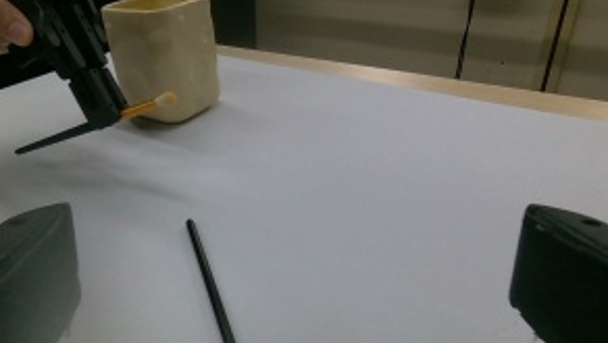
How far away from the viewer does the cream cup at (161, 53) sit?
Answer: 39.7 cm
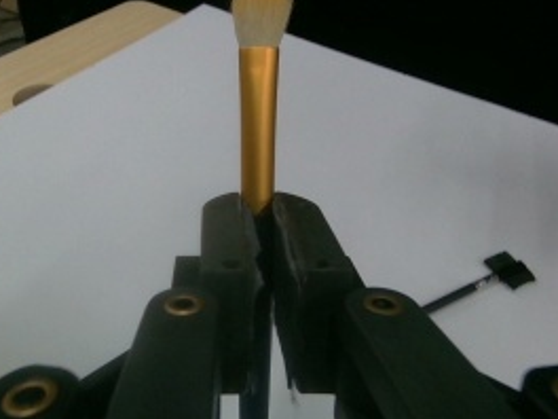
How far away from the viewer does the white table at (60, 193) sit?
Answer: 28.5 cm
